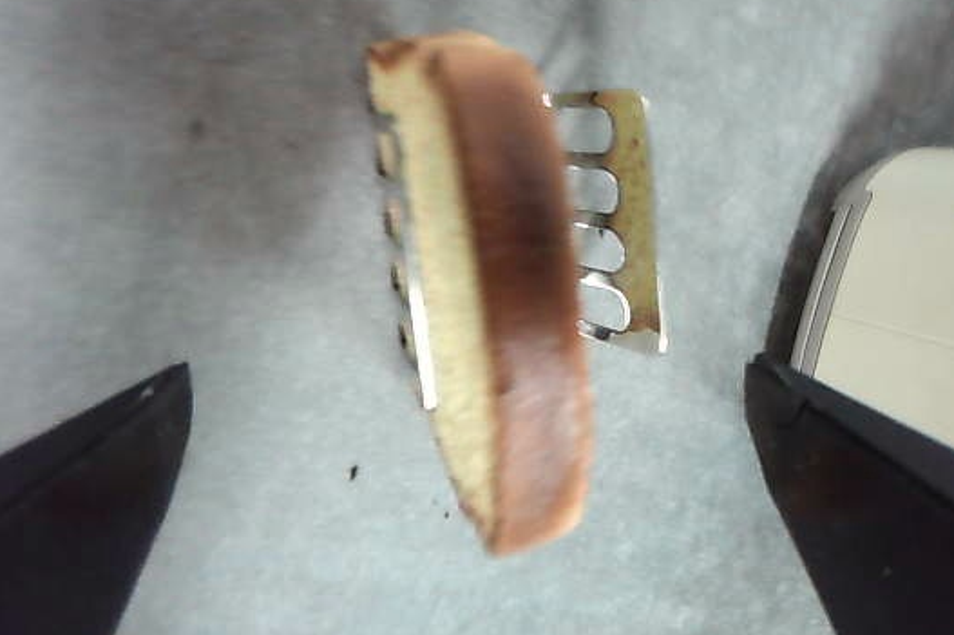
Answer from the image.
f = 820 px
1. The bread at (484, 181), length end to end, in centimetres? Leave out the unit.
9.8
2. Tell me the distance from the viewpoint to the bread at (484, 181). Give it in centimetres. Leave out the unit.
13.7
